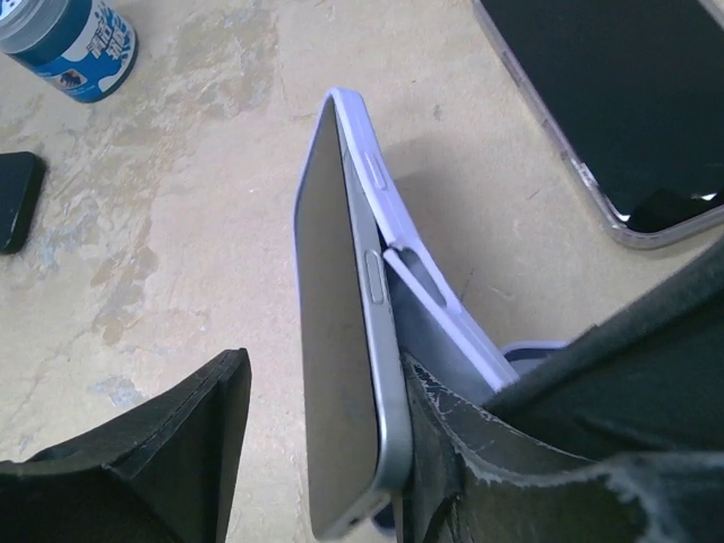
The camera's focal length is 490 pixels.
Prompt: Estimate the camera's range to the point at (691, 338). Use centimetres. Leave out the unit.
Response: 8.3

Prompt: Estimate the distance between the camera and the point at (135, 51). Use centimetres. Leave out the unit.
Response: 31.3

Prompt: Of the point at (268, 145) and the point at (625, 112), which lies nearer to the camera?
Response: point at (625, 112)

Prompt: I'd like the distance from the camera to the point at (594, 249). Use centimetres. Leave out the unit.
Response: 19.8

